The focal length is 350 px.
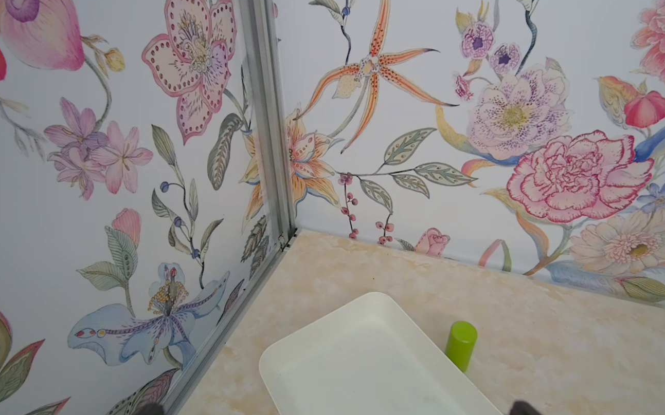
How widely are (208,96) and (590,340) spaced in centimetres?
57.5

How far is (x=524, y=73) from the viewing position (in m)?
0.43

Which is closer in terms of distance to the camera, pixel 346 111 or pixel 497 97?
pixel 497 97

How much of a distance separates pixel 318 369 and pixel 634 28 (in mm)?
504

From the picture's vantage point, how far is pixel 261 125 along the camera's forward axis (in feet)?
1.82

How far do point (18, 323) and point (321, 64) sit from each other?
0.44 meters

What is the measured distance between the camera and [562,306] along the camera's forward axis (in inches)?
19.18

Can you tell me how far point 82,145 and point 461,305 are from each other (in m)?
0.48

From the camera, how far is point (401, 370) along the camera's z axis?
0.41 m

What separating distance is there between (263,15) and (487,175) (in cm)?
37.7

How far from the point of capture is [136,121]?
1.158ft

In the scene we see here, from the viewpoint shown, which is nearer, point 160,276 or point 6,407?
point 6,407

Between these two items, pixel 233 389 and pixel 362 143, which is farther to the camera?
pixel 362 143

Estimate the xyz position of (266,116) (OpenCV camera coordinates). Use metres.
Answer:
(-0.102, -0.132, 0.550)

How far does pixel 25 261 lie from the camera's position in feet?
0.91

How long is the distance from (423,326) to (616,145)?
32.5 centimetres

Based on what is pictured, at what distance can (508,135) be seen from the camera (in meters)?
0.47

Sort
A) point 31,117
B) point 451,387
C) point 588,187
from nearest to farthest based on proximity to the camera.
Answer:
1. point 31,117
2. point 451,387
3. point 588,187

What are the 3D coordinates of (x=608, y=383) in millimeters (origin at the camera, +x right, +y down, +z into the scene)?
(328, 196, 395)

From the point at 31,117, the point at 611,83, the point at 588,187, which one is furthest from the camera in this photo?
the point at 588,187

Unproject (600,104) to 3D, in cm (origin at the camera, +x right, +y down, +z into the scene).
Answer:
(32.3, -11.6, 41.8)

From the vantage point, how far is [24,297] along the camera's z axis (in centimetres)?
27.8

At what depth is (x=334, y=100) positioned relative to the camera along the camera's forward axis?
533mm
